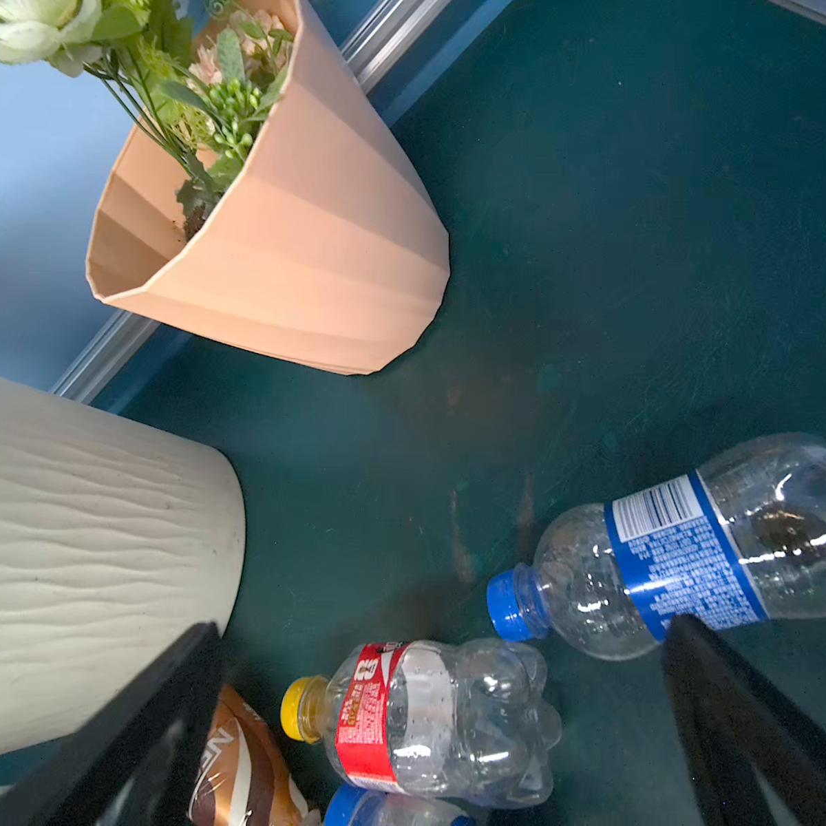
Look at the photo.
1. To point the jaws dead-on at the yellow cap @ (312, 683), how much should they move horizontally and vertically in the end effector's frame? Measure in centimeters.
Move 6.7 cm left and 19.0 cm down.
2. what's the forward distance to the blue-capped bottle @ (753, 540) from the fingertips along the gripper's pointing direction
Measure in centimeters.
6.2 cm forward.
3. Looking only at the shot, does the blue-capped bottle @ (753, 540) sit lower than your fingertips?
No.
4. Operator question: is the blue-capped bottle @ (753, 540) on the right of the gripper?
Yes
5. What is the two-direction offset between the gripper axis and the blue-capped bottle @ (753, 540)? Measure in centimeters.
You'd move 11.9 cm right and 3.7 cm down.
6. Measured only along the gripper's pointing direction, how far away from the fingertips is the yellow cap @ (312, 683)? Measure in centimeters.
Roughly 11.0 cm ahead of the tips.
